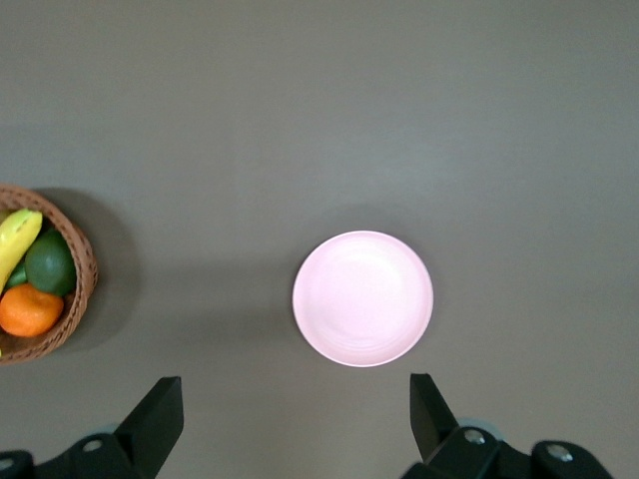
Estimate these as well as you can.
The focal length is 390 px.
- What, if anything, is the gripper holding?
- Nothing
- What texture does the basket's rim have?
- The rim has a woven, wicker-like texture.
- Depth estimate for pixel (442, 132), please. Measure in cm.
- 54.6 centimetres
- Work out how far pixel (95, 312) is from the camera's viewpoint. Measure in cm.
- 57.9 centimetres
- Find the distance between the pink plate located at (361, 299) and the camera. Measure in cm.
- 56.3 centimetres
- How far from pixel (121, 429) is the pink plate located at (361, 299)? Measure in cm.
- 46.4 centimetres
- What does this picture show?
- A round pink plate sits on a plain grey surface, with a basket of fruit at the left edge and black gripper parts along the bottom.
